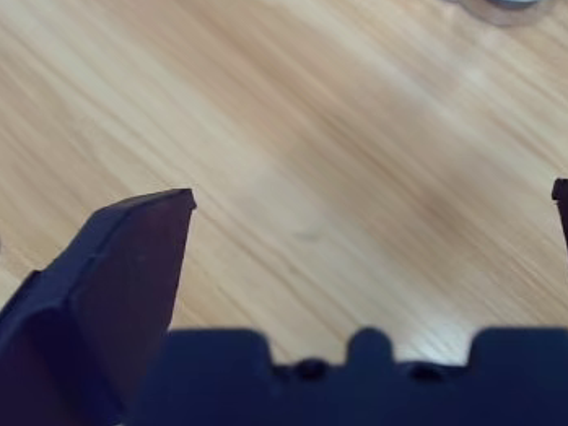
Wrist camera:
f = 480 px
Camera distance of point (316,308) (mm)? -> 264
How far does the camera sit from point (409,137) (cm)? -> 26.9
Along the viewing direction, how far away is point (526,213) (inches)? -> 9.8
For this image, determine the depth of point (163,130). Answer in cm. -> 29.8
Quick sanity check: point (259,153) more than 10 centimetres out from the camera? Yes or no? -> yes
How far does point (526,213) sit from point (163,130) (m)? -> 0.213
